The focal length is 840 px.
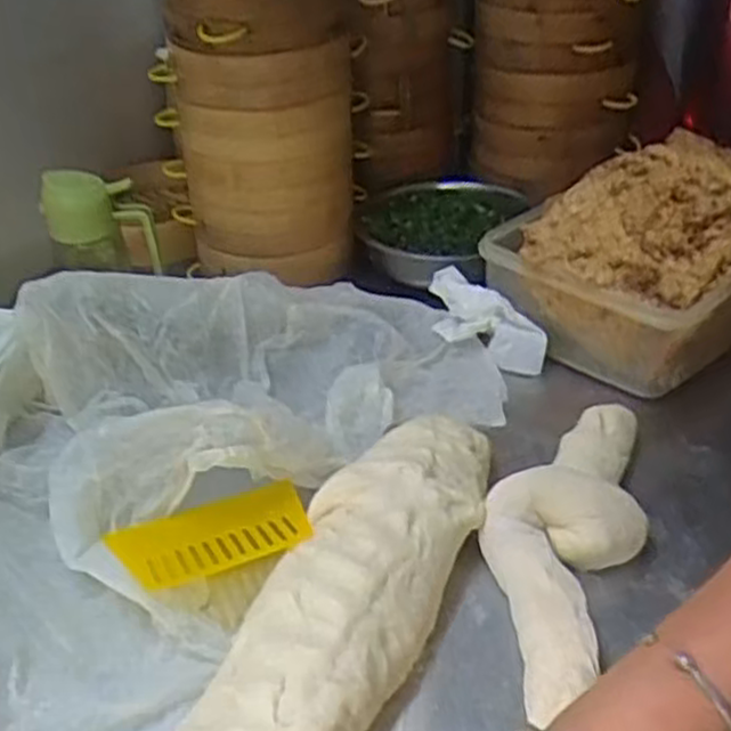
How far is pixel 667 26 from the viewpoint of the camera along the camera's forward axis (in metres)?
2.136

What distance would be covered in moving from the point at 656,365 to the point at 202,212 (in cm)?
46.2

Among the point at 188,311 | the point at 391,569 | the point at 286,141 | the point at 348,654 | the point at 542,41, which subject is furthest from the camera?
the point at 542,41

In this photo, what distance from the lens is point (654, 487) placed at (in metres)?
0.663

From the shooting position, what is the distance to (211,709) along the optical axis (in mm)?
466

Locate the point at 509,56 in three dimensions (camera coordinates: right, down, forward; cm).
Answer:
(15.2, -32.9, 93.4)

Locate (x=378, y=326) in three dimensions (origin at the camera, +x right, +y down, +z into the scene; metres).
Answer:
(0.011, -0.036, 0.810)

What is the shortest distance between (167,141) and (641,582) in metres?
0.714

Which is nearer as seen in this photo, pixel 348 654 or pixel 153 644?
pixel 348 654

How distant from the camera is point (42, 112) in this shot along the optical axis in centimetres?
94.2

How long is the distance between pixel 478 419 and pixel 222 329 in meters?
0.240

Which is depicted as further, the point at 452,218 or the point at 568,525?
the point at 452,218

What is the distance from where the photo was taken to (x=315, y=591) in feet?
1.692

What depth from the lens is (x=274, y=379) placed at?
74.8 centimetres

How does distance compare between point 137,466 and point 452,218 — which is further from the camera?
point 452,218

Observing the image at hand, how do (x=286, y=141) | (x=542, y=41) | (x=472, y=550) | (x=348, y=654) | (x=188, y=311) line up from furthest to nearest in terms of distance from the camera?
(x=542, y=41)
(x=286, y=141)
(x=188, y=311)
(x=472, y=550)
(x=348, y=654)

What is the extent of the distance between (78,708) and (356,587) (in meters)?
0.184

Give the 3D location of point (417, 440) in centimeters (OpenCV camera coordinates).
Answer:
(3.9, 5.6, 63.2)

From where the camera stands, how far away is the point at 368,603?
0.510 meters

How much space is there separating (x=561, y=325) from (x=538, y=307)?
0.033 meters

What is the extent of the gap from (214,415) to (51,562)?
167 mm

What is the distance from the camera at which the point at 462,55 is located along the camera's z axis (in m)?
1.053

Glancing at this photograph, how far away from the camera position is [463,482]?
0.611m
